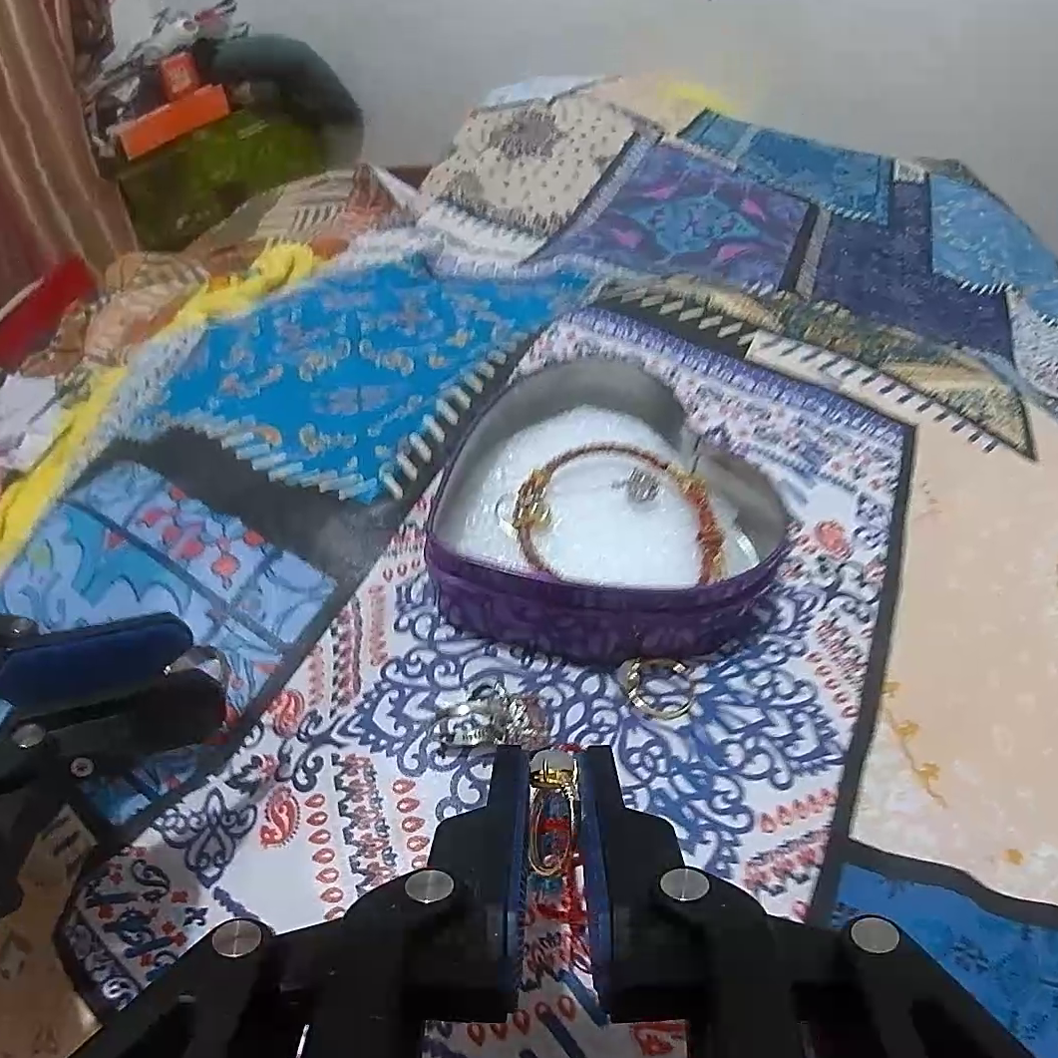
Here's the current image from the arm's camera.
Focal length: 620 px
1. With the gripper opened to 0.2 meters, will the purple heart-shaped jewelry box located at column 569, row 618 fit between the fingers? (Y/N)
Y
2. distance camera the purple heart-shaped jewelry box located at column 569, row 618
15.8 centimeters
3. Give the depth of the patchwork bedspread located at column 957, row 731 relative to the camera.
15.6 centimeters
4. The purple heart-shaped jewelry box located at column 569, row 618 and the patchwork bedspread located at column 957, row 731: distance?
12.6 centimeters
